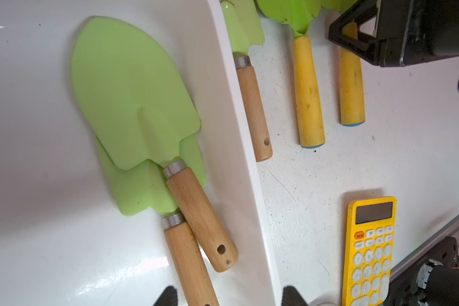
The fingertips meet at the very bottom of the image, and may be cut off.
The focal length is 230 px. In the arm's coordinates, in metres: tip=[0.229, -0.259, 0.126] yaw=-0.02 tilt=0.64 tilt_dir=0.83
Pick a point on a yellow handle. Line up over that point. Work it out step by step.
Yellow handle: at (307, 96)
Going straight down, the gripper lands at: (178, 243)
Offset right in the image ≈ 0.125 m
Offset up in the image ≈ 0.119 m
Image right, in the arm's axes = (cos(yaw), sin(yaw)) = (cos(-0.02), sin(-0.02)) = (1.000, -0.020)
Image up, in the arm's axes = (-sin(yaw), cos(yaw)) = (0.020, 1.000)
Move = offset right × image right + offset up × image up = 0.125 × (1.000, -0.020) + 0.119 × (0.020, 1.000) = (0.127, 0.116) m
New position = tip + move = (0.229, -0.259) + (0.127, 0.116) = (0.356, -0.143) m
Length of the move = √(0.127² + 0.116²) = 0.172 m
Lined up already (within 0.02 m)? 0.172 ≥ 0.02, so no
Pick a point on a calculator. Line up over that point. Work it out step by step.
Calculator: at (370, 214)
Going straight down, the gripper lands at: (178, 243)
Offset right in the image ≈ 0.237 m
Offset up in the image ≈ 0.001 m
Image right, in the arm's axes = (cos(yaw), sin(yaw)) = (cos(-0.02), sin(-0.02)) = (1.000, -0.020)
Image up, in the arm's axes = (-sin(yaw), cos(yaw)) = (0.020, 1.000)
Move = offset right × image right + offset up × image up = 0.237 × (1.000, -0.020) + 0.001 × (0.020, 1.000) = (0.237, -0.004) m
New position = tip + move = (0.229, -0.259) + (0.237, -0.004) = (0.466, -0.263) m
Length of the move = √(0.237² + (-0.004)²) = 0.237 m
Lined up already (within 0.02 m)? 0.237 ≥ 0.02, so no
